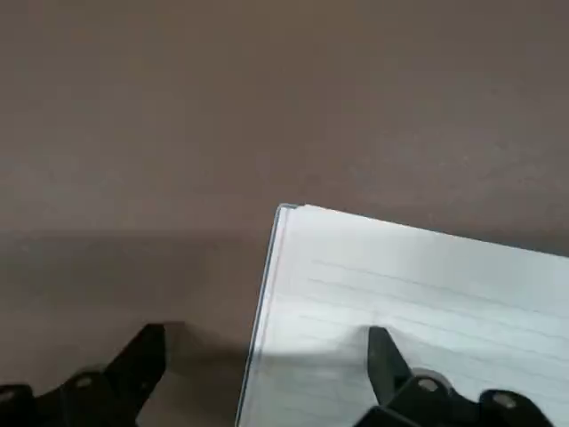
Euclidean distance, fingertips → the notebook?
8.7 centimeters
